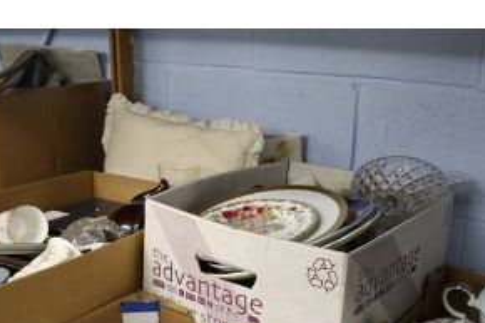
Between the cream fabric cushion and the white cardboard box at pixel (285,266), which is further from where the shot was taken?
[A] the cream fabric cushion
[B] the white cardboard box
[A]
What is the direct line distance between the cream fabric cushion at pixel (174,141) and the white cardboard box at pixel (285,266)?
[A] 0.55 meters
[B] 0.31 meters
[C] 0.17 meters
[A]
